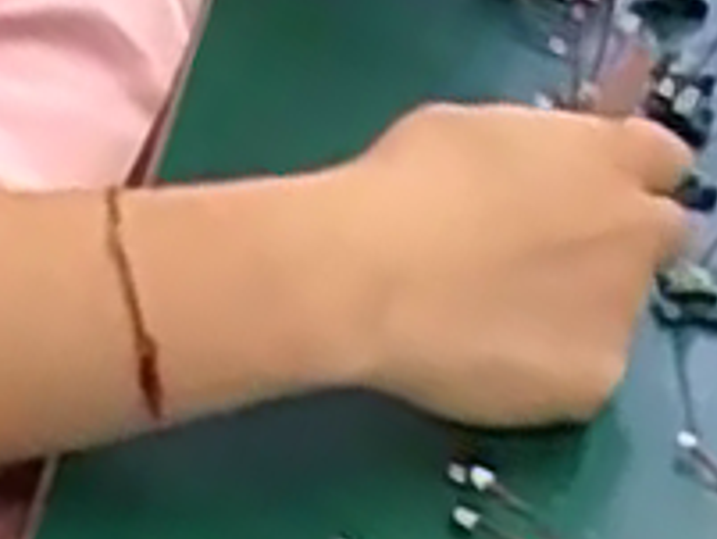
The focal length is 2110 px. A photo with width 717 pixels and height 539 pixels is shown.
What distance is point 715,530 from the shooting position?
0.562m

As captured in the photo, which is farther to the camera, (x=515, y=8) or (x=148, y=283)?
(x=515, y=8)

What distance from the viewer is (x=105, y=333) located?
50.3 centimetres

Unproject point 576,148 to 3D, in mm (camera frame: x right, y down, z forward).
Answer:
(59, -33, 568)

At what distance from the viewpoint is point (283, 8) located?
0.893m

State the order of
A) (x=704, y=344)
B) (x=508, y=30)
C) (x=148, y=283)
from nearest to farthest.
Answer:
(x=148, y=283)
(x=704, y=344)
(x=508, y=30)

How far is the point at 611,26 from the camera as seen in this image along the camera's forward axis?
32.29 inches

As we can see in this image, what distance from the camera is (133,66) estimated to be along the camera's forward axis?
761 mm

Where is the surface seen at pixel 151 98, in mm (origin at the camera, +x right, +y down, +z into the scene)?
(-75, -62, 767)

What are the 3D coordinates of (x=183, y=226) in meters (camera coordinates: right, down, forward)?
(-0.043, -0.010, 0.519)

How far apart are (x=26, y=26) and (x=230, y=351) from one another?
248 mm

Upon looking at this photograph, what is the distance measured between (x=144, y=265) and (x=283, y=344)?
3.9 cm

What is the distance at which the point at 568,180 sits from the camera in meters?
0.568

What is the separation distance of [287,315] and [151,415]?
41 millimetres

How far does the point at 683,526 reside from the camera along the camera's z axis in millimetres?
564

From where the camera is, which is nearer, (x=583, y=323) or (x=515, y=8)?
(x=583, y=323)

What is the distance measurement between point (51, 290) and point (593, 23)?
0.369 meters

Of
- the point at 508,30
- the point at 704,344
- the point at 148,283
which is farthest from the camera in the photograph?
the point at 508,30

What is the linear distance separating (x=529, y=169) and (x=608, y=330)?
0.161ft

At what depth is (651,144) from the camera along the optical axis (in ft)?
1.917

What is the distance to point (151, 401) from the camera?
0.514 m

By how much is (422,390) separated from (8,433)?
105 mm
